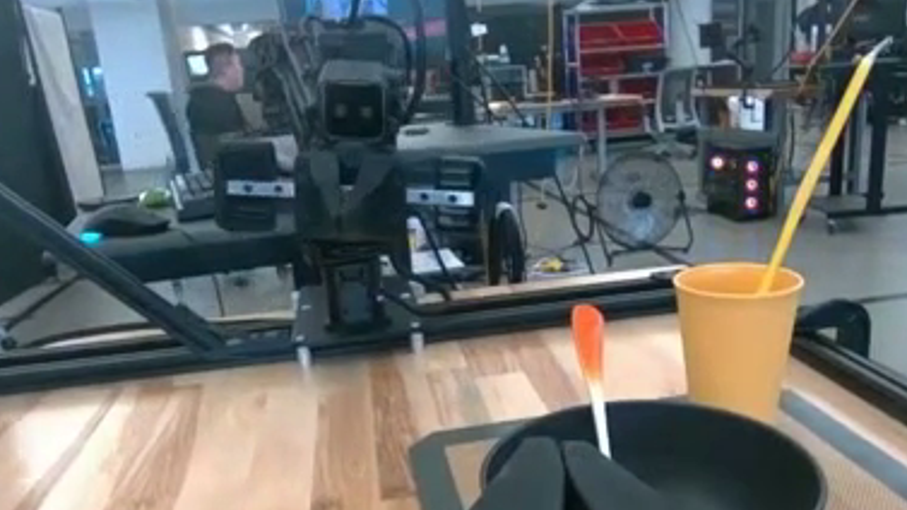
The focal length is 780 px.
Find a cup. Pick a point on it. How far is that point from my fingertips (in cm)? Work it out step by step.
Where the fingertips would meet: pixel (560, 473), depth: about 10.9 cm
Cup: pixel (737, 323), depth: about 48.6 cm
Ahead = object depth - fingertip depth = 48.6 - 10.9 = 37.7 cm
Right of the fingertips: about 14.7 cm
Down from the fingertips: about -2.9 cm
Total distance = sqrt(ahead^2 + right^2 + down^2) = sqrt(37.7^2 + 14.7^2 + (-2.9)^2) = 40.6 cm
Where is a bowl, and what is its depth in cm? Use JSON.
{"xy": [715, 458], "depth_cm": 38.4}
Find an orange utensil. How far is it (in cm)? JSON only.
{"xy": [588, 323], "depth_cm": 44.3}
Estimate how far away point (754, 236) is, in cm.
454.6
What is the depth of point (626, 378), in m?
0.642
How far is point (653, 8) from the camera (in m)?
4.765
